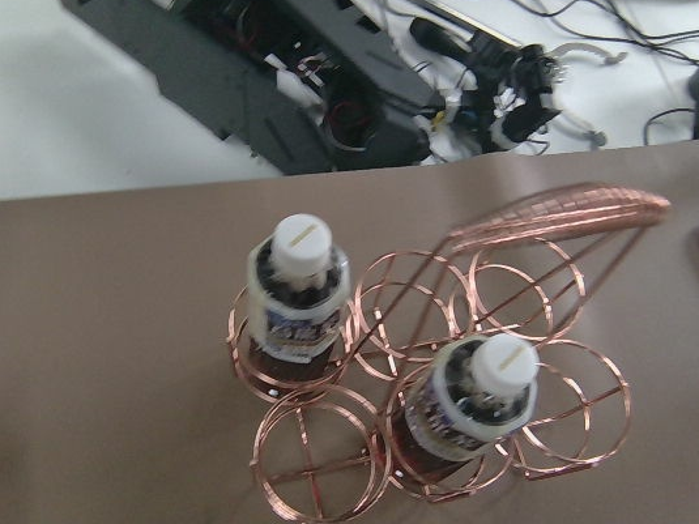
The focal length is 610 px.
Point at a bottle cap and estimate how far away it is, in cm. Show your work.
Position in the image: (299, 254)
Opposite edges: (301, 214), (301, 277)
Apparent size = 277 − 214 = 63 px
Physical size ≈ 3.8 cm
Distance from the camera = focal length × physical size ÷ apparent size = 610 × 3.8 ÷ 63 = 36.8 cm
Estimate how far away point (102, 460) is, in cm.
51.7
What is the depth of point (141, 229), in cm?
63.2
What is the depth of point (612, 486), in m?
0.53
